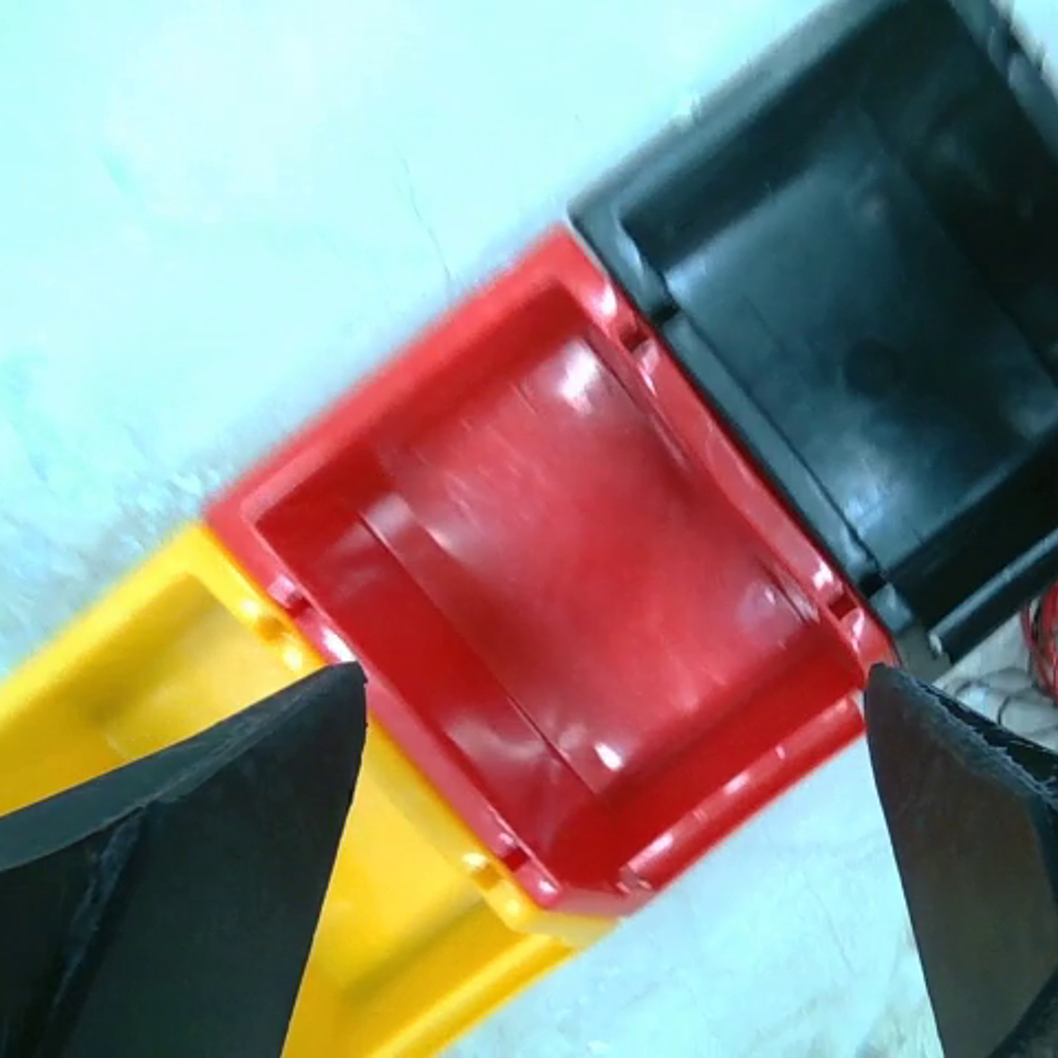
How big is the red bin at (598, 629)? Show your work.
Real span ≈ 17.1 cm
Edges: (383, 368), (739, 823)
Apparent span = √((739 - 383)² + (823 - 368)²) = 578 px
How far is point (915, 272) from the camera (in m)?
0.295
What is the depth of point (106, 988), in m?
0.077
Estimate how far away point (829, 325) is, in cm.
29.6
